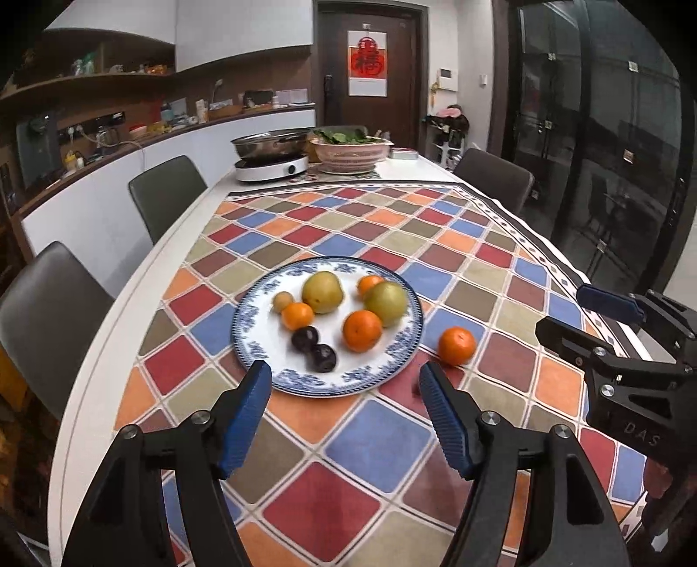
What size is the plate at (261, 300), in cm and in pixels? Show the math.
True span ≈ 21.6 cm
Opposite edges: (231, 336), (423, 317)
Span in pixels = sqrt((423 - 231)^2 + (336 - 317)^2) = 193 px
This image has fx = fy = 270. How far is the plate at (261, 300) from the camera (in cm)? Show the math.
Depth = focal length * true span / span in pixels = 270 * 21.6 / 193 = 30.2 cm
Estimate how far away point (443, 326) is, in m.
0.30
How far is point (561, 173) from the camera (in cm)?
107.8
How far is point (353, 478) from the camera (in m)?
0.18
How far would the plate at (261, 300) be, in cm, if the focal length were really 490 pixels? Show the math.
Depth = focal length * true span / span in pixels = 490 * 21.6 / 193 = 54.8 cm
